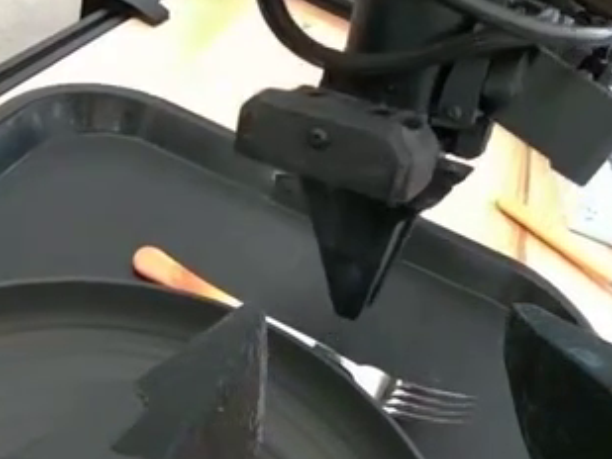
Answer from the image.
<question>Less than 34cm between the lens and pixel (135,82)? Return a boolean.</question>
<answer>False</answer>
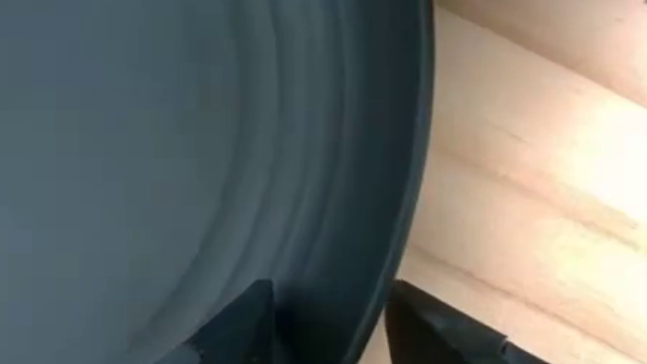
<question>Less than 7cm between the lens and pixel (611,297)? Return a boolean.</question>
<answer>False</answer>
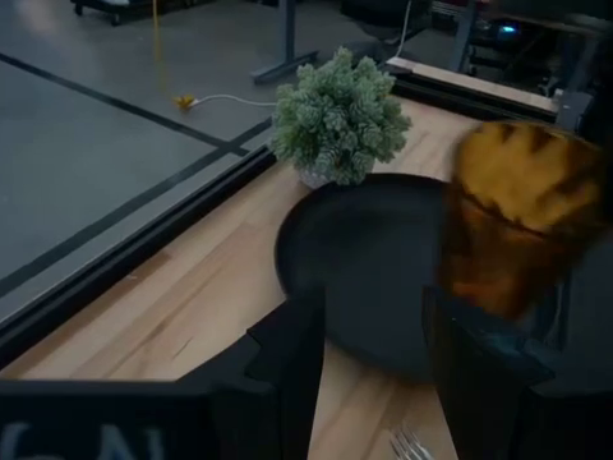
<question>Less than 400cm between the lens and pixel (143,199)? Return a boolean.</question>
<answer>True</answer>
